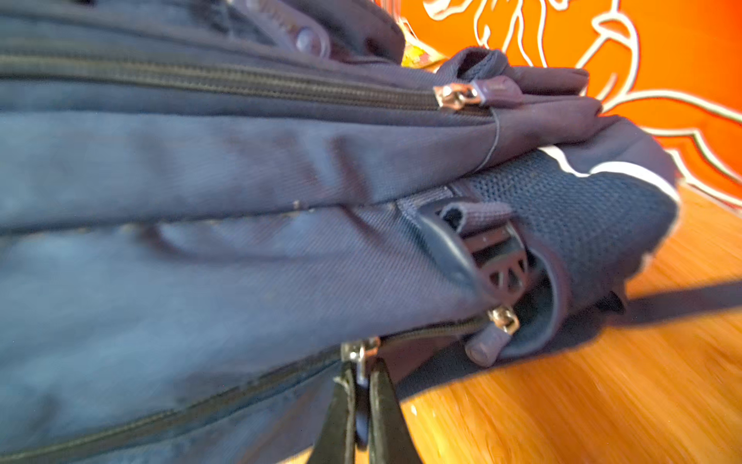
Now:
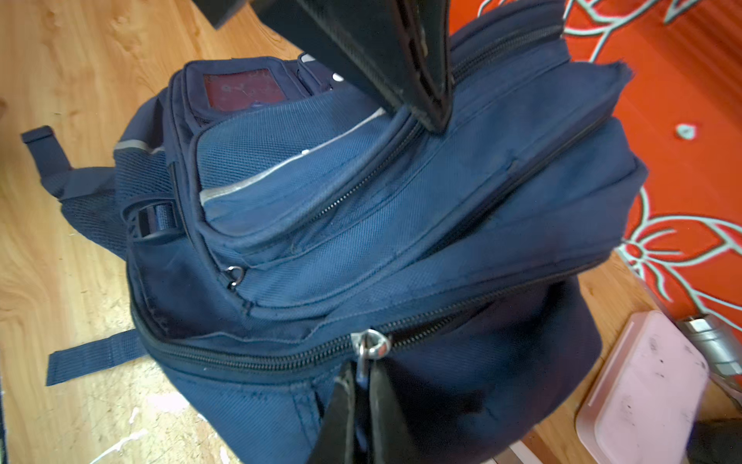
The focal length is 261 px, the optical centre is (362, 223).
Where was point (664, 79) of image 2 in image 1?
out of view
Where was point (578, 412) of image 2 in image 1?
out of view
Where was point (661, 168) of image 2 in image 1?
out of view
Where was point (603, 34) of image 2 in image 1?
out of view
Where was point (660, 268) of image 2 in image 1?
out of view
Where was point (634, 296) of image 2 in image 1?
out of view
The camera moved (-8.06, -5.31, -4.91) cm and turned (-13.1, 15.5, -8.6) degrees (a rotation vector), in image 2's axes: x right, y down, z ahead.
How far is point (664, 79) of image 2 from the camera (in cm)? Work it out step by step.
Same point in image 1: out of view, so can't triangulate
Estimated depth ≈ 33.0 cm
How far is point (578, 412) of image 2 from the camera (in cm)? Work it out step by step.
Same point in image 1: out of view, so can't triangulate
Estimated depth ≈ 30.4 cm
